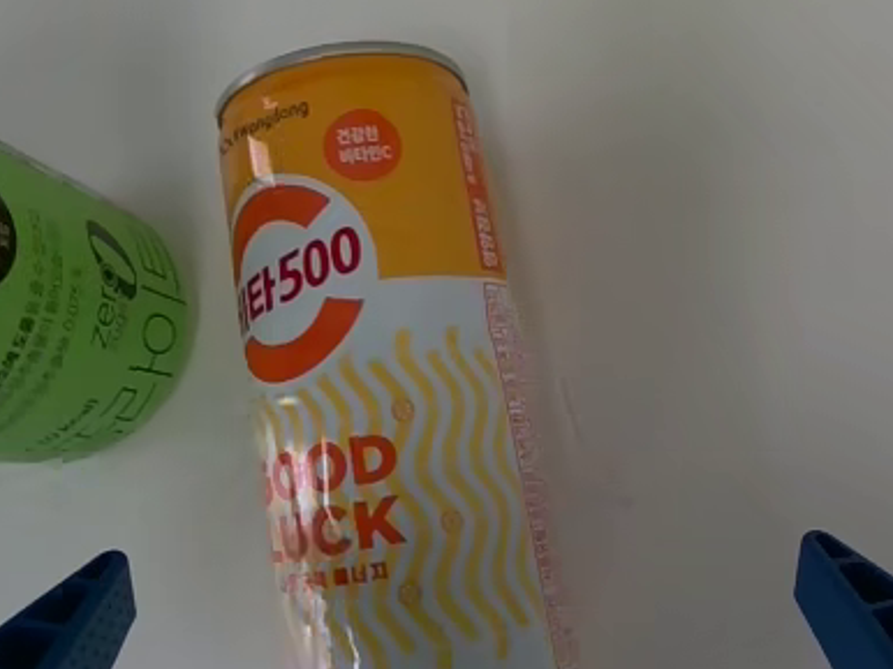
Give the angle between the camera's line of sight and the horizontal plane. 76 deg
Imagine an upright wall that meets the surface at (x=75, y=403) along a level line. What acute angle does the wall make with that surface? 1 deg
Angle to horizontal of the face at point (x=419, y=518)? 18 deg
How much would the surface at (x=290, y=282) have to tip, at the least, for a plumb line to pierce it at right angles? 19 deg
